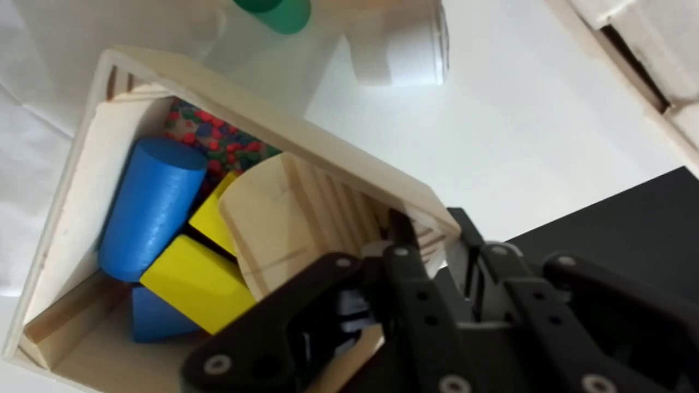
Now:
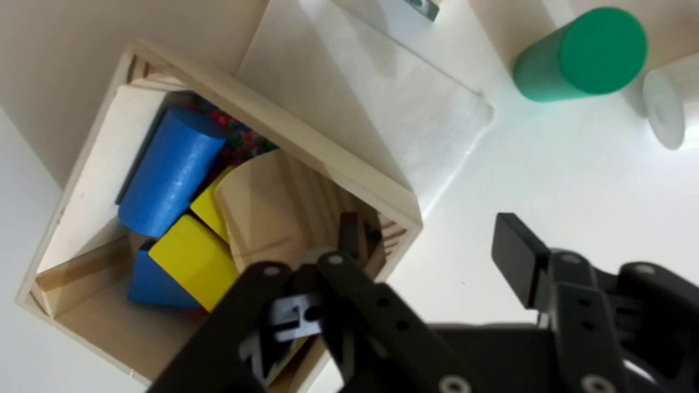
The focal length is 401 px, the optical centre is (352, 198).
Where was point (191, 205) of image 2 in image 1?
moved
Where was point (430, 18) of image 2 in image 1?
out of view
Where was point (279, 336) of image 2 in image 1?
on the gripper
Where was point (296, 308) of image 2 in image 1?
on the gripper
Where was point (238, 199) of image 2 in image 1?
moved
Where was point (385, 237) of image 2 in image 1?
moved
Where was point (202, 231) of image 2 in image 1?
moved
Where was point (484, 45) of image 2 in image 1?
out of view
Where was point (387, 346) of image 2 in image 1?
on the gripper
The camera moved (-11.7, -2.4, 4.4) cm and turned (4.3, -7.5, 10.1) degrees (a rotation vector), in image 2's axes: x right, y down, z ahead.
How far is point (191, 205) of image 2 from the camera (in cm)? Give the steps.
Match in image 1: it moved, so can't triangulate
Estimated depth ≈ 19.9 cm
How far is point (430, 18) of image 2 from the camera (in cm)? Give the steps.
Match in image 1: out of view, so can't triangulate
Estimated depth ≈ 19.2 cm
